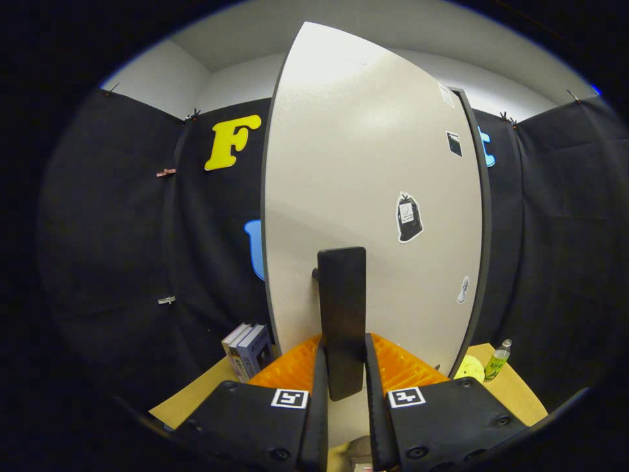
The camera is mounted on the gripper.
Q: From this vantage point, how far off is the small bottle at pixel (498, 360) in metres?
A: 0.36
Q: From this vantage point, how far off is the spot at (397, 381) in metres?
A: 0.07
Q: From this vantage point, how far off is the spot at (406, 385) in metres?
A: 0.07
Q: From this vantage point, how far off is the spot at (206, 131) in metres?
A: 0.94
